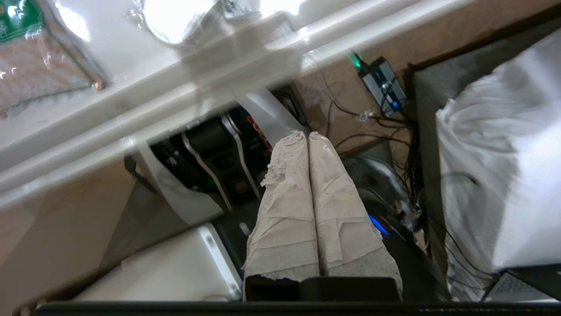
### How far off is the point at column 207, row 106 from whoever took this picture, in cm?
About 41.9 centimeters.

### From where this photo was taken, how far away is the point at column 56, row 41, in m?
About 0.465 meters.

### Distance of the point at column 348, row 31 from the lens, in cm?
About 36.6 centimeters.

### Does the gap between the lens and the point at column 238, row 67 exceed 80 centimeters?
Nope.

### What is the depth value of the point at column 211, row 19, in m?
About 0.500 meters.

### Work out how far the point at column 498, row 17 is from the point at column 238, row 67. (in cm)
About 99.0 centimeters.

